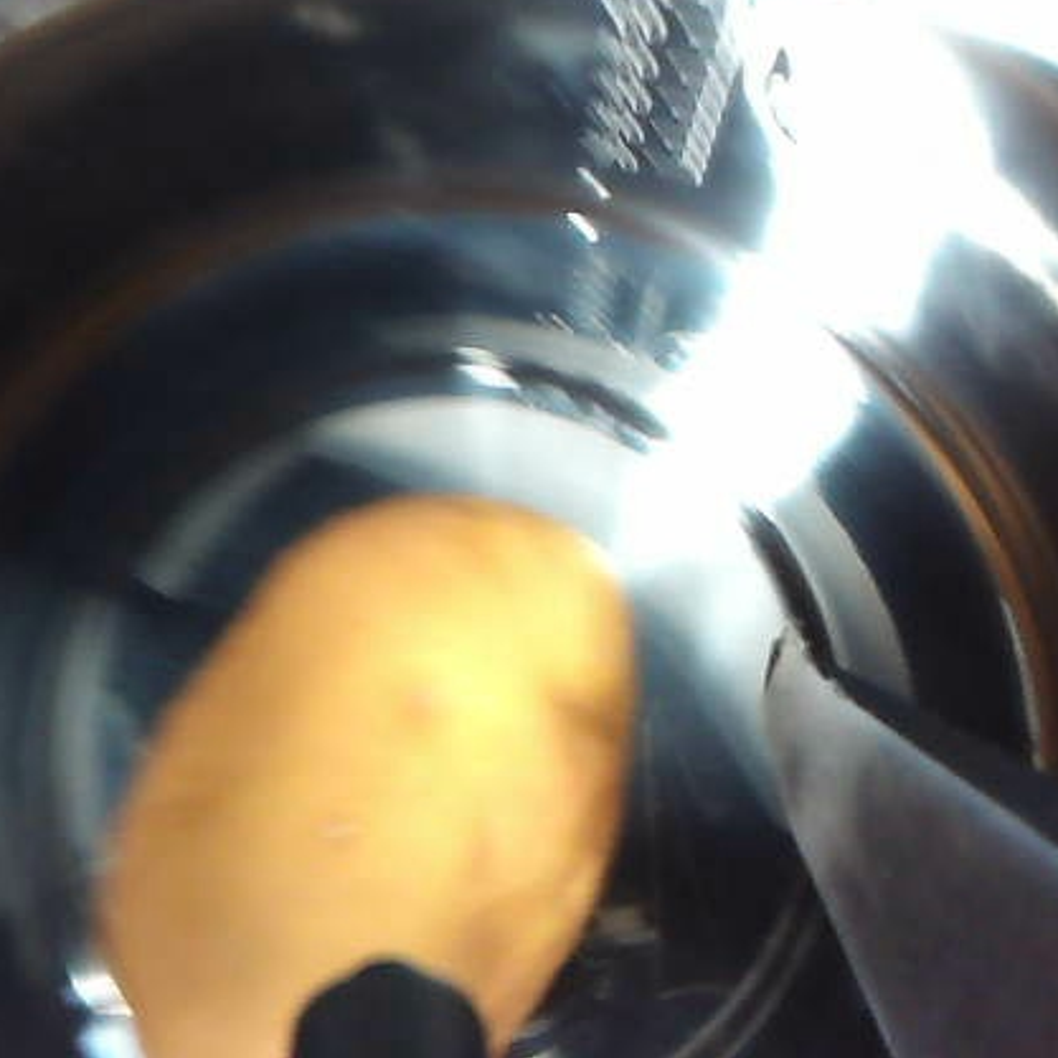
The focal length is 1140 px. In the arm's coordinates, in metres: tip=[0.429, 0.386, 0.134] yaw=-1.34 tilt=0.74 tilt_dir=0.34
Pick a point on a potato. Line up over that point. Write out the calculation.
Potato: at (374, 780)
Going straight down, the gripper lands at: (369, 669)
Error right in the picture ≈ 0.001 m
Error up in the picture ≈ -0.013 m
Picture right, in the arm's axes = (cos(yaw), sin(yaw)) = (cos(-1.34), sin(-1.34)) = (0.229, -0.973)
Picture up, in the arm's axes = (-sin(yaw), cos(yaw)) = (0.973, 0.229)
Move = error right · picture right + error up · picture up = 0.001 · (0.229, -0.973) + (-0.013) · (0.973, 0.229) = (-0.012, -0.004) m
New position = tip + move = (0.429, 0.386) + (-0.012, -0.004) = (0.417, 0.382) m
Distance to move = √((-0.012)² + (-0.004)²) = 0.013 m
Lined up to begin with (within 0.02 m)? 0.013 < 0.02, so yes
